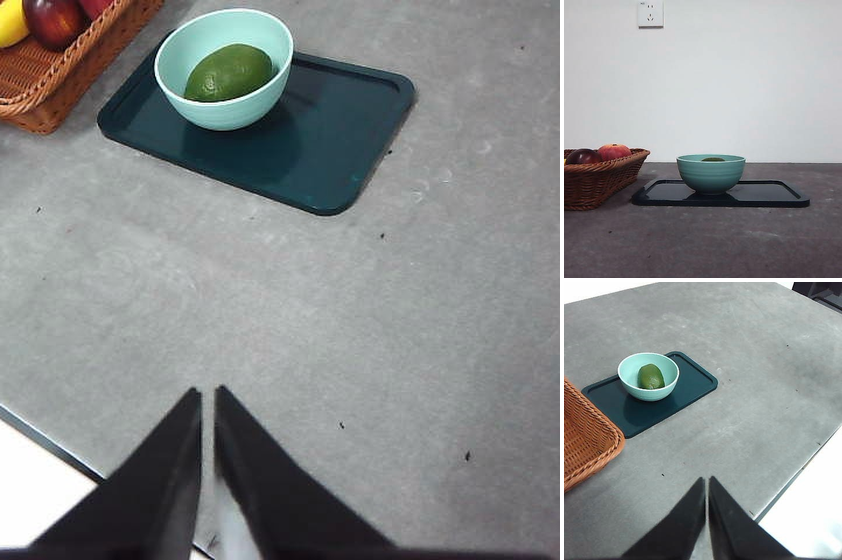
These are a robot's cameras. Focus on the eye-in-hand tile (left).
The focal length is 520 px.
Query: How far does the dull dark-green avocado at pixel [227, 72] extend at its longest? Report lengths in centimetres. A rough figure will do.
Result: I'd guess 8 cm.
